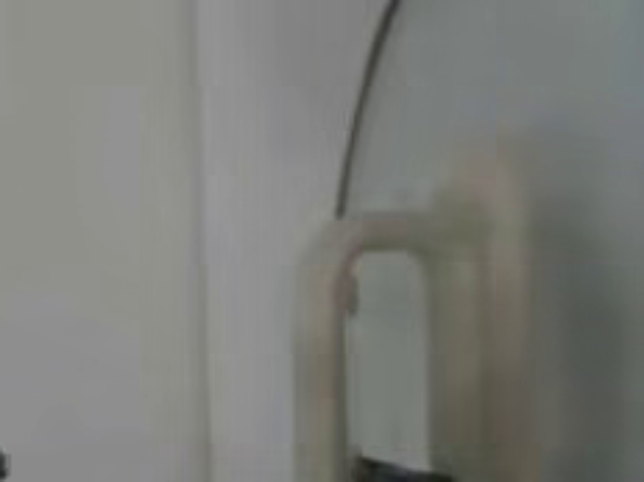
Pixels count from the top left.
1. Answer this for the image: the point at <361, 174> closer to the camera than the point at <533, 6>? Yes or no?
No.
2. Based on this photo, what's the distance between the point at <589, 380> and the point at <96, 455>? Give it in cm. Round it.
~36 centimetres.
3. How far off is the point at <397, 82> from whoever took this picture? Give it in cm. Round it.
~31 centimetres.
